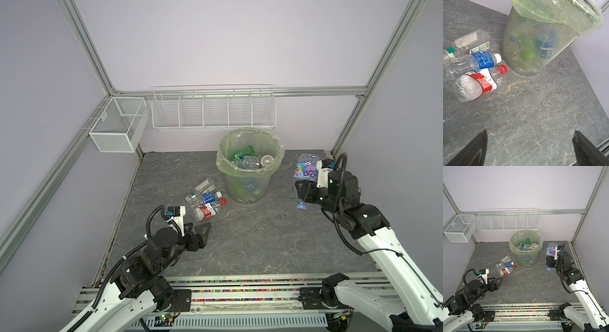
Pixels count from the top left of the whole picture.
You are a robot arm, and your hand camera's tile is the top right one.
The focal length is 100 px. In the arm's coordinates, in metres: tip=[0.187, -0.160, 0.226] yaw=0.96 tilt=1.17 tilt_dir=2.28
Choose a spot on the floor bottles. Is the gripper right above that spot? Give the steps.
Floor bottles: at (474, 65)
Where the gripper would land: (480, 153)
Offset right in the picture ~ -0.071 m
Offset up in the picture ~ 0.182 m
Picture right, in the arm's axes = (cos(yaw), sin(yaw)) = (cos(0.96), sin(0.96)) = (0.574, 0.819)
Picture up, in the arm's axes = (-sin(yaw), cos(yaw)) = (-0.819, 0.574)
Move = offset right * picture right + offset up * picture up = -0.071 * (0.574, 0.819) + 0.182 * (-0.819, 0.574) = (-0.190, 0.046) m
Target = tip + move = (0.187, -0.160) + (-0.190, 0.046) = (-0.003, -0.114) m
Length of the move = sqrt((-0.190)**2 + 0.046**2) = 0.195 m
Lined up (within 0.02 m)? 0.195 >= 0.02, so no
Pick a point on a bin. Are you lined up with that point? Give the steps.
Bin: at (537, 49)
Where the gripper would land: (480, 153)
Offset right in the picture ~ 0.085 m
Offset up in the picture ~ 0.251 m
Picture right, in the arm's axes = (cos(yaw), sin(yaw)) = (cos(0.96), sin(0.96)) = (0.574, 0.819)
Picture up, in the arm's axes = (-sin(yaw), cos(yaw)) = (-0.819, 0.574)
Move = offset right * picture right + offset up * picture up = 0.085 * (0.574, 0.819) + 0.251 * (-0.819, 0.574) = (-0.157, 0.214) m
Target = tip + move = (0.187, -0.160) + (-0.157, 0.214) = (0.030, 0.054) m
Length of the move = sqrt((-0.157)**2 + 0.214**2) = 0.265 m
Lined up (within 0.02 m)? 0.265 >= 0.02, so no
